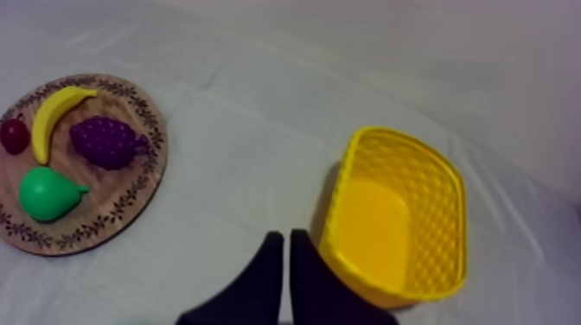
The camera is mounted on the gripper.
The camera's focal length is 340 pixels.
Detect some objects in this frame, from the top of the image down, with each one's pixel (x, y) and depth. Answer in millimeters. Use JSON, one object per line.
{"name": "yellow toy banana", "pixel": [65, 99], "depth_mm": 398}
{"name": "red toy cherry", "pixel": [15, 137], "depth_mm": 341}
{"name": "purple toy grapes", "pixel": [109, 143], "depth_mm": 364}
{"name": "green toy pear", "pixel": [46, 194], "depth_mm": 298}
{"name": "round wooden plate", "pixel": [114, 200], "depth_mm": 366}
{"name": "yellow plastic basket", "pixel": [395, 231], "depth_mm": 468}

